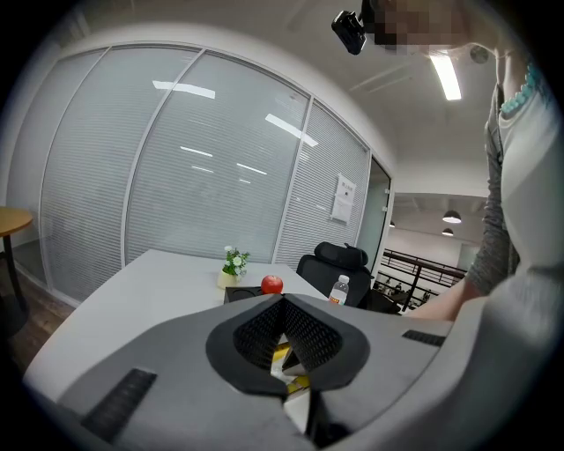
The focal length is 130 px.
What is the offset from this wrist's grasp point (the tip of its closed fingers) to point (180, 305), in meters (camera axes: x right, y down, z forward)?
(-0.358, 0.217, 0.240)

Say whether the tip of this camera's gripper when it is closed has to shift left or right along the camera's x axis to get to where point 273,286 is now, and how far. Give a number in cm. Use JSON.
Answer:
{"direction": "left", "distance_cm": 3.9}

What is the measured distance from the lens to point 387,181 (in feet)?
6.63

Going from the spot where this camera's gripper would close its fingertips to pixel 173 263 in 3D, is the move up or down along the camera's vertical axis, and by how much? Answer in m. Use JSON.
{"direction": "down", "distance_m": 0.151}

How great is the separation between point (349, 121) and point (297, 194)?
124.8 centimetres

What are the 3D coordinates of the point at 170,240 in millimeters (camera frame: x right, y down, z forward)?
(-740, 90, 727)

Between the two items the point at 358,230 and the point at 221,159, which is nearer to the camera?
the point at 221,159

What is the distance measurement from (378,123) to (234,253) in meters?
2.78

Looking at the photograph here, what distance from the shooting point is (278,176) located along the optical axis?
101.7 cm

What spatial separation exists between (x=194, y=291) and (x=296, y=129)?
135.1 centimetres

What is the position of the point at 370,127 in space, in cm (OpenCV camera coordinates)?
(132.3, -149.5, 150.9)

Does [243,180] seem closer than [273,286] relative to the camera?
No

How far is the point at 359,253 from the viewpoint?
2.715 feet

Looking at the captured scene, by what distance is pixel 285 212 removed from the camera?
1.06 metres

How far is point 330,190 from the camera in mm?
1285

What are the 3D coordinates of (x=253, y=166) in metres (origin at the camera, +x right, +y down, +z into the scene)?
(-0.214, -0.444, 0.916)

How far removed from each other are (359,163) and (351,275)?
4.624 feet

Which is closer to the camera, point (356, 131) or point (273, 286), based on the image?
point (273, 286)

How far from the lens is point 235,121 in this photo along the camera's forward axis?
2.613 feet

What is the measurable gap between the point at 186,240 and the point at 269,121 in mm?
1091

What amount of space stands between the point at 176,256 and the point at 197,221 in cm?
26.4

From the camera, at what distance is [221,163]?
2.672 feet

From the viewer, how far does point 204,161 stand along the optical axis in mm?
761

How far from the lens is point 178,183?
707mm

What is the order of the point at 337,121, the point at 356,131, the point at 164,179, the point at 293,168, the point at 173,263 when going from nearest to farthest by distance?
the point at 173,263, the point at 164,179, the point at 293,168, the point at 337,121, the point at 356,131

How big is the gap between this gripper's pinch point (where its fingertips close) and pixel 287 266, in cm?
102.3

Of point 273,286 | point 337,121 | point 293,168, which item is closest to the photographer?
point 273,286
